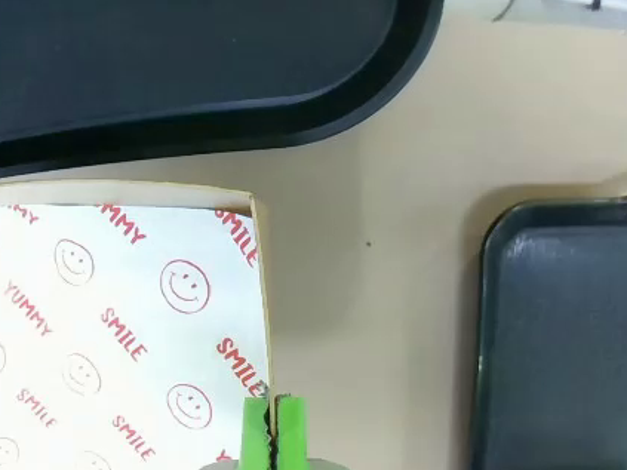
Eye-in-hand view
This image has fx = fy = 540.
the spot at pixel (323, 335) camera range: 33.0 cm.
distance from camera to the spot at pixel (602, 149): 29.4 cm.
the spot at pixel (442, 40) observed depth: 28.8 cm.
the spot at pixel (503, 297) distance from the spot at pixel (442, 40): 15.4 cm.
